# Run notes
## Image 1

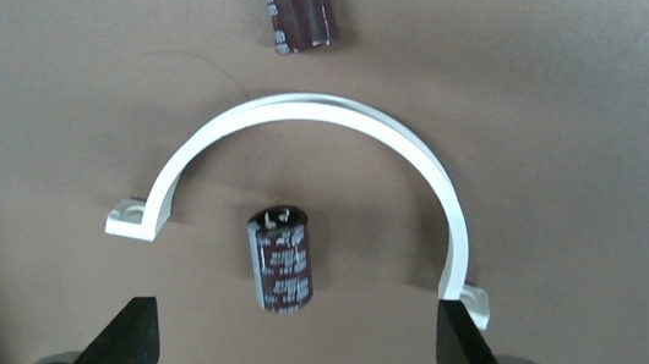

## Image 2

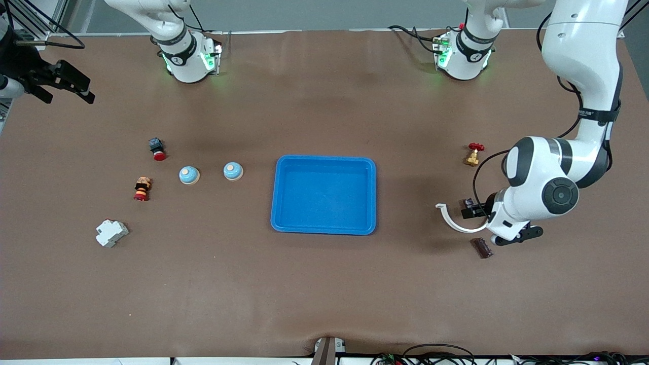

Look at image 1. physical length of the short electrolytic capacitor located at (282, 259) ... 5.3 cm
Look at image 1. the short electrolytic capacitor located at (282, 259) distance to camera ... 22.8 cm
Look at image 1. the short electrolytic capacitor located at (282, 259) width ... 2.8 cm
